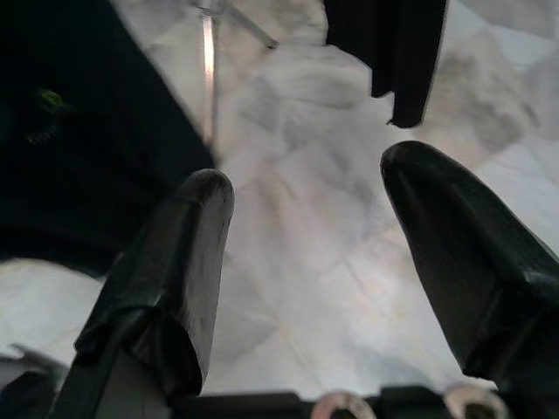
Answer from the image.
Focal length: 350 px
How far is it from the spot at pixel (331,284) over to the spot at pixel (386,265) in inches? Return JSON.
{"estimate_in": 5.0}

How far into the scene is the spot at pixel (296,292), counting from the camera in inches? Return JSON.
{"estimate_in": 30.7}

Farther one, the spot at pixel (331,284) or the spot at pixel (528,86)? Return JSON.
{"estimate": "spot at pixel (528,86)"}

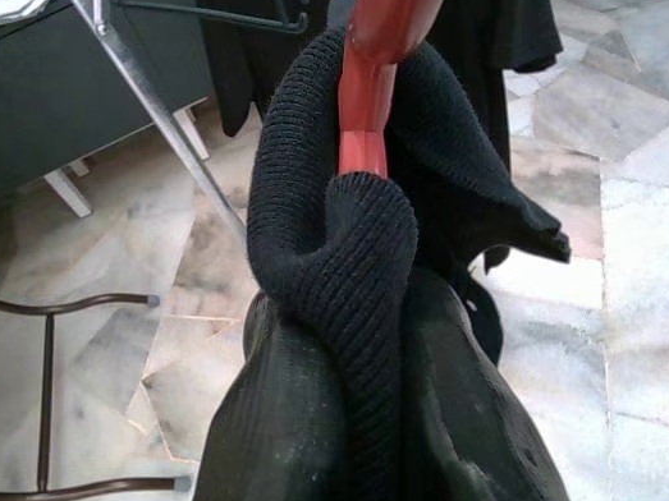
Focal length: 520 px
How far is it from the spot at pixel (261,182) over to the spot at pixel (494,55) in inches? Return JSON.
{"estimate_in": 20.8}

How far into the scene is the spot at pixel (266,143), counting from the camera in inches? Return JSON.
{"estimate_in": 3.6}

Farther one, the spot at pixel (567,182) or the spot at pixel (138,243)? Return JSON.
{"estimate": "spot at pixel (138,243)"}

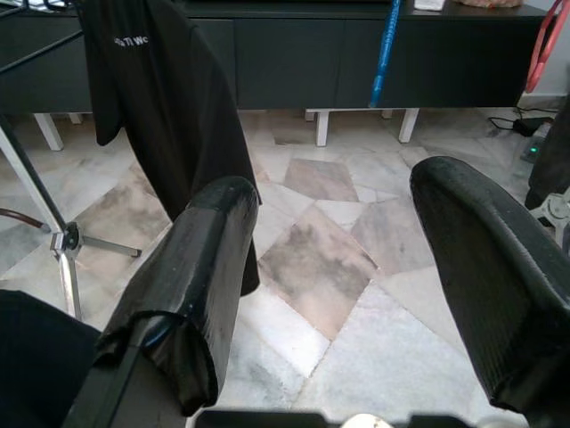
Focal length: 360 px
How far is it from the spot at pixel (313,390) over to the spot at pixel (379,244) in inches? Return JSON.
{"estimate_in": 20.0}

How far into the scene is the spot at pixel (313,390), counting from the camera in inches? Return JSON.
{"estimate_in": 31.8}

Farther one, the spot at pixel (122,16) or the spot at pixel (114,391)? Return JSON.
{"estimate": "spot at pixel (122,16)"}

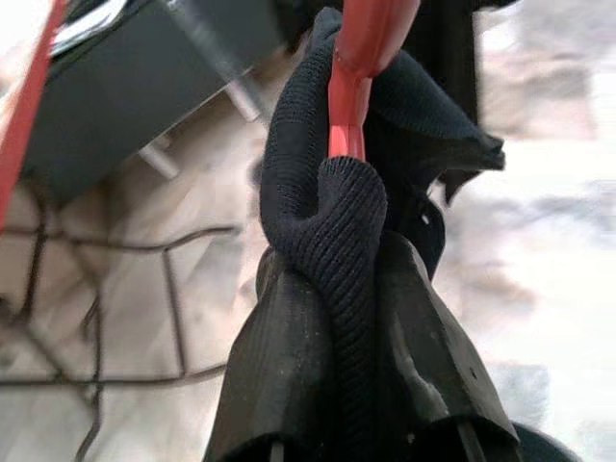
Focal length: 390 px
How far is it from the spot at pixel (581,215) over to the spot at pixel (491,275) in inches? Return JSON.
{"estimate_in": 8.9}

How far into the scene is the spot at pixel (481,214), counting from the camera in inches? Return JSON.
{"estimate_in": 34.9}

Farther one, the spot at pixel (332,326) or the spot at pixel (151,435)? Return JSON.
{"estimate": "spot at pixel (151,435)"}

